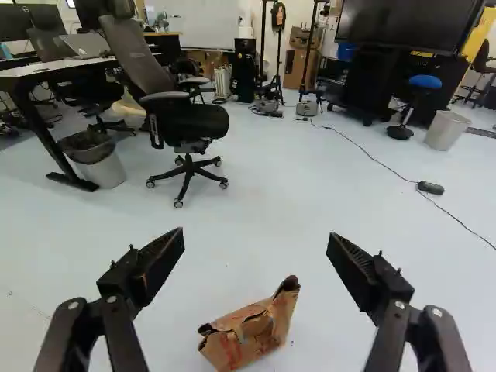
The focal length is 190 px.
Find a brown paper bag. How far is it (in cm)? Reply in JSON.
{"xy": [266, 325], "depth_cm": 63.4}
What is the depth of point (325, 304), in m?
0.922
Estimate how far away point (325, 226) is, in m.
1.301
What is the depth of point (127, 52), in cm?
86.4
